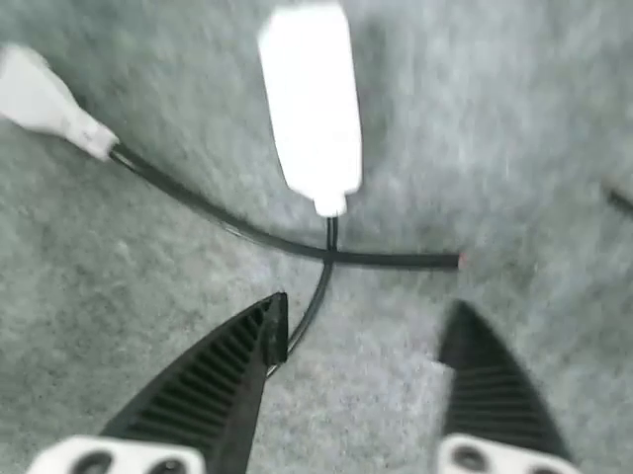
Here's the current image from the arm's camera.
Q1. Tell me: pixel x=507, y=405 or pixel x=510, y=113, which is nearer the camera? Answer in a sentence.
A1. That would be pixel x=507, y=405.

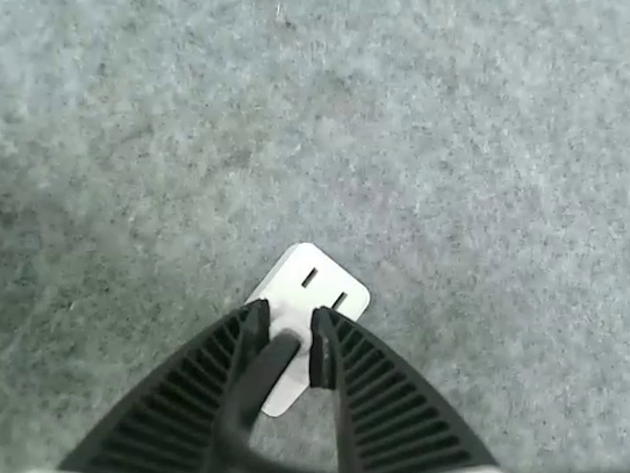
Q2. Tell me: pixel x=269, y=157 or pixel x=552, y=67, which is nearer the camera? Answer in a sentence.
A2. That would be pixel x=269, y=157.

